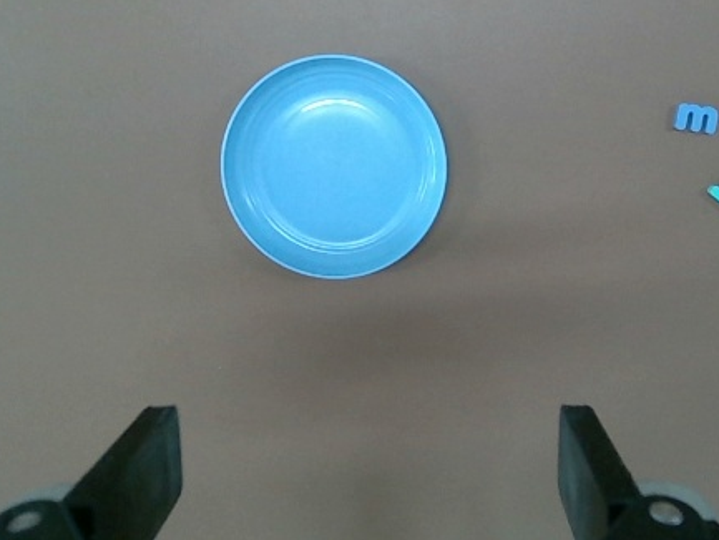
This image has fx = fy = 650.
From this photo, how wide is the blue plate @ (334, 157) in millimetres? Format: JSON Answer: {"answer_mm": 196}
